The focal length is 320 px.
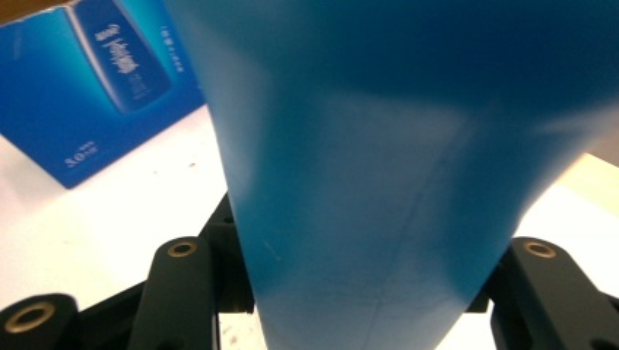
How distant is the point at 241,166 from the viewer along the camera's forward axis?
5.3 cm

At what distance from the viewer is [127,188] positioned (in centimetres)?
35.0

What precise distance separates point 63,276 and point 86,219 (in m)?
0.060

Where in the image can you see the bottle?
(380, 146)

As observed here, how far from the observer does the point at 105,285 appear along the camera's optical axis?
0.286m

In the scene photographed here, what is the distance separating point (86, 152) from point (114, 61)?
106 millimetres

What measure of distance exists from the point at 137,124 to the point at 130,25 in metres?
0.112

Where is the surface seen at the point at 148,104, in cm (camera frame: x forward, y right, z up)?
(36.5, -18.6, 8.1)

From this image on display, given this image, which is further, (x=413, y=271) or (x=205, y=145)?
(x=205, y=145)

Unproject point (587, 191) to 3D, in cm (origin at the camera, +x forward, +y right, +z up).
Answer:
(31.8, 28.1, -1.8)

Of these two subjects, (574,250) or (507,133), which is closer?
(507,133)

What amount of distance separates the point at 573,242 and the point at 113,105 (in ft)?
1.546

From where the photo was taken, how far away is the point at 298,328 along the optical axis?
0.079 m

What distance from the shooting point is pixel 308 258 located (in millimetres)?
60

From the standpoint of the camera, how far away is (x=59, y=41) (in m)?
0.272

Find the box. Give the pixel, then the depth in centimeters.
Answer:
[94,80], 31.0 centimeters

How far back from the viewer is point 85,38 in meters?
0.284

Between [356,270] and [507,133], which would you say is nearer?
[507,133]

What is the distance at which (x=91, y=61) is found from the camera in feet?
0.979
